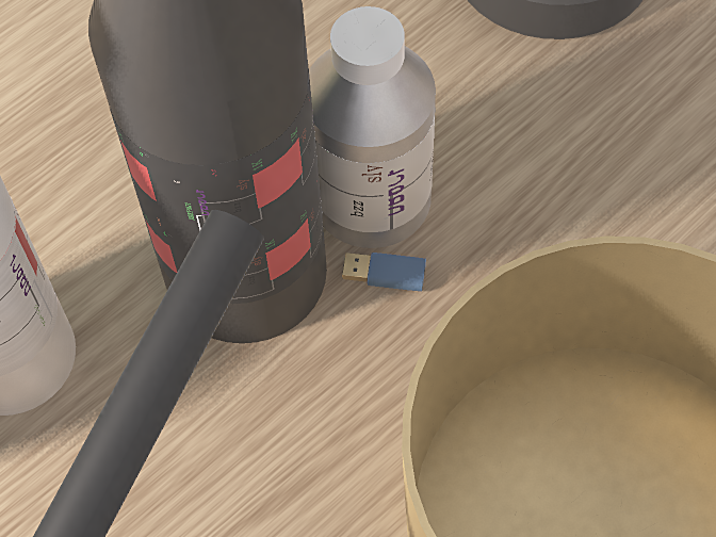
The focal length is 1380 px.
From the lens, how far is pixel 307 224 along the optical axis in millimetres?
576

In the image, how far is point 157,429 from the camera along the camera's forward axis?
1.579 feet

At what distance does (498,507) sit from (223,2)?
0.255 m

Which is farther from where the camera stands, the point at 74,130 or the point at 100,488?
the point at 74,130

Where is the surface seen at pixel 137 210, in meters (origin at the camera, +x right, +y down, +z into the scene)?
(-0.106, -0.028, 0.667)

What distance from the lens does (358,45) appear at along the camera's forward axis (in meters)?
0.556

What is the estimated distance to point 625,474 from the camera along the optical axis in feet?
1.947

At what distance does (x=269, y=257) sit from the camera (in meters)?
0.569

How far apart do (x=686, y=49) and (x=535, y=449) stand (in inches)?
9.23

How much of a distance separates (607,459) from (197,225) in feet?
0.672

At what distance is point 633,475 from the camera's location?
0.593 meters

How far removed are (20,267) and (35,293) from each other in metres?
0.024

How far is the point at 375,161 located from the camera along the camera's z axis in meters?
0.588

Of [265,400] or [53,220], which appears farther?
[53,220]

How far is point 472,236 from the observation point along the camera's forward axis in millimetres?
656

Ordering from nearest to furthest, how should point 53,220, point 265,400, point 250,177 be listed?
1. point 250,177
2. point 265,400
3. point 53,220

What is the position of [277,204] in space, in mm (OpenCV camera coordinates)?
(-31, -25, 540)
